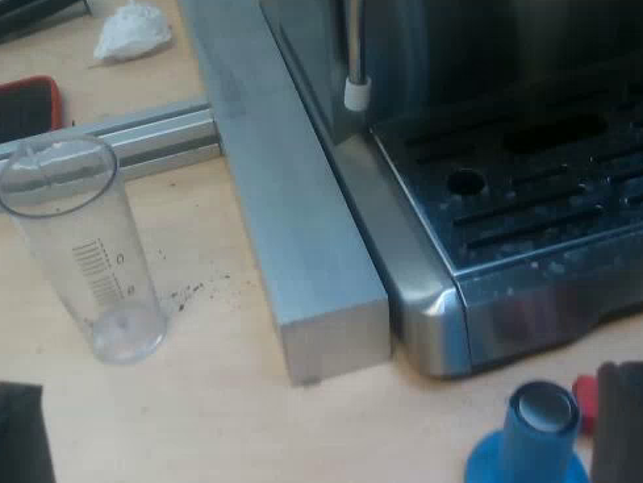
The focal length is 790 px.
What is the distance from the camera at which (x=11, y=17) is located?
62.1 centimetres

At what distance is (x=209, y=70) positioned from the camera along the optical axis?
1.620 ft

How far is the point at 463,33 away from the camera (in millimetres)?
411

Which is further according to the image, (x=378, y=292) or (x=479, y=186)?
(x=479, y=186)

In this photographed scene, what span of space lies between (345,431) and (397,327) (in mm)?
54

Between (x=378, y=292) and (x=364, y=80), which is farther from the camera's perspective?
(x=364, y=80)

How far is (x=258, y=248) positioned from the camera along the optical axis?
38.7cm

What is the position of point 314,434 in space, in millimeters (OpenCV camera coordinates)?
(-3, 90, 371)

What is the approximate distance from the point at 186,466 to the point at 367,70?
0.695ft

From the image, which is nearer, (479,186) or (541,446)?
(541,446)

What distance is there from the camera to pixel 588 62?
17.71 inches

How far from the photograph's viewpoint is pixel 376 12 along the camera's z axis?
0.385 m

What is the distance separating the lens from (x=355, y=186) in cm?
40.9

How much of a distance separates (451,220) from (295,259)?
0.076 m

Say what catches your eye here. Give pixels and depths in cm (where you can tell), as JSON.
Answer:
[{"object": "smooth wooden table", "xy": [217, 438], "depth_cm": 37.4}, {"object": "square-section aluminium bar", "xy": [270, 175], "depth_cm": 42.2}, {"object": "espresso machine", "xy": [493, 17], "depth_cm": 40.9}, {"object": "clear cylindrical measuring glass", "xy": [79, 248]}]

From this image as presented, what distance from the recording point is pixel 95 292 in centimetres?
36.2

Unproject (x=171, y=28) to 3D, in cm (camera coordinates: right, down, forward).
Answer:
(-11.8, -16.7, 62.5)

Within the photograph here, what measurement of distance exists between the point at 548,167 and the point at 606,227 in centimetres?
4.5
